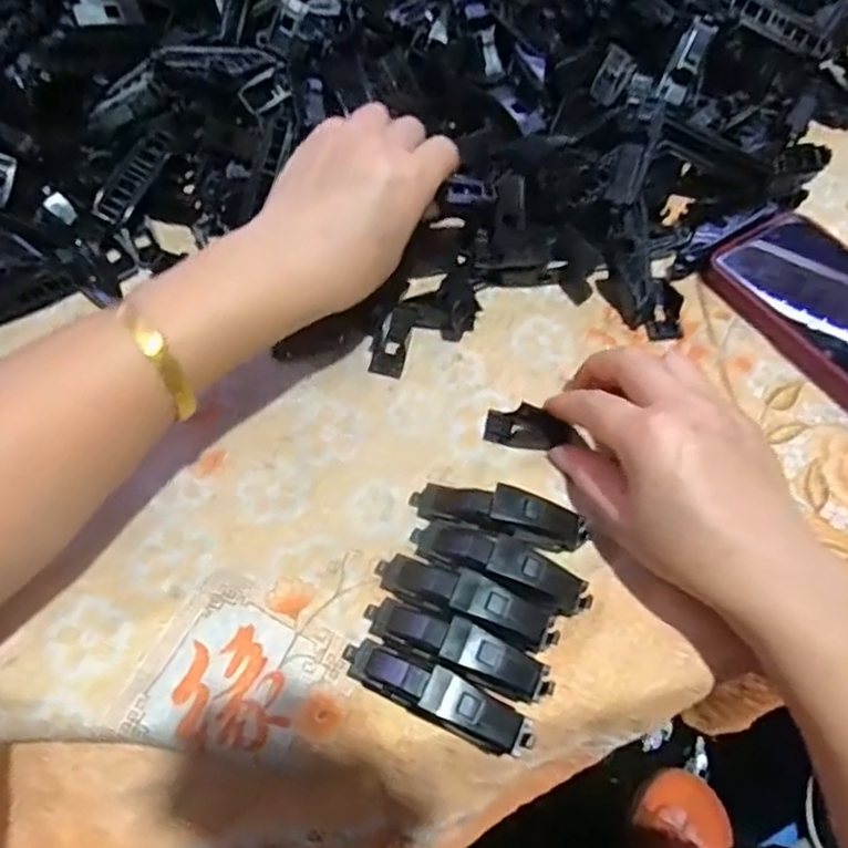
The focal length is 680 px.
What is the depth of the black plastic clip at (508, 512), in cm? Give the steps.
Opposite edges: (413, 493), (586, 538)
Real span ≈ 8.3 cm
Span in the image = √((586 - 413)² + (538 - 493)²) = 179 px
Distance from the camera = focal length × real span / span in the image = 680 × 8.3 / 179 = 31.5 cm
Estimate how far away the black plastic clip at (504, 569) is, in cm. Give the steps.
Opposite edges: (414, 530), (589, 605)
Real span ≈ 8.5 cm
Span in the image = √((589 - 414)² + (605 - 530)²) = 190 px
Distance from the camera = focal length × real span / span in the image = 680 × 8.5 / 190 = 30.4 cm
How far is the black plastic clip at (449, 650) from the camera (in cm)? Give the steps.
Opposite edges: (369, 607), (550, 692)
Real span ≈ 8.4 cm
Span in the image = √((550 - 369)² + (692 - 607)²) = 200 px
Distance from the camera = focal length × real span / span in the image = 680 × 8.4 / 200 = 28.6 cm
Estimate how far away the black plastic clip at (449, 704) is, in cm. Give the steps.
Opposite edges: (347, 648), (533, 744)
Real span ≈ 8.6 cm
Span in the image = √((533 - 347)² + (744 - 648)²) = 209 px
Distance from the camera = focal length × real span / span in the image = 680 × 8.6 / 209 = 28.0 cm
